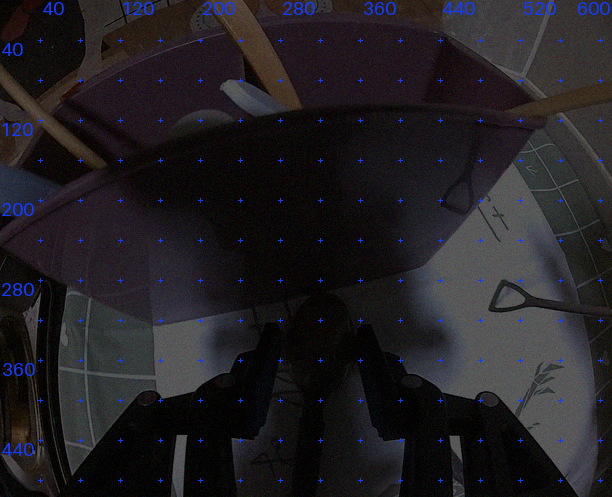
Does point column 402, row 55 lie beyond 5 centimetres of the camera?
yes

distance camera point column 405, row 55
9.3 centimetres

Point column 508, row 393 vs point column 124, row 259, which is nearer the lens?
point column 124, row 259

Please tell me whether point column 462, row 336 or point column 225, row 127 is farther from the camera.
point column 462, row 336

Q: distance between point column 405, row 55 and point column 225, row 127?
10.4 centimetres

